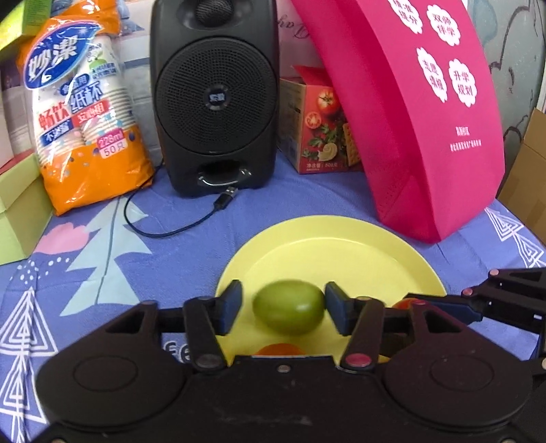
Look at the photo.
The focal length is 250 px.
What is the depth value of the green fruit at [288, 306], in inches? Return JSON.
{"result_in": 5.5}
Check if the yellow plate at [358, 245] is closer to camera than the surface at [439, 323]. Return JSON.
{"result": false}
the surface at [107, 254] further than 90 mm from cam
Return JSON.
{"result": true}
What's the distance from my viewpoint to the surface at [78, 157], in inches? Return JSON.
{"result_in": 8.3}
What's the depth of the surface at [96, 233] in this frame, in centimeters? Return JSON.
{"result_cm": 21.7}
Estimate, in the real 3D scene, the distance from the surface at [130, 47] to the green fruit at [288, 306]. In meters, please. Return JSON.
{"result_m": 0.358}
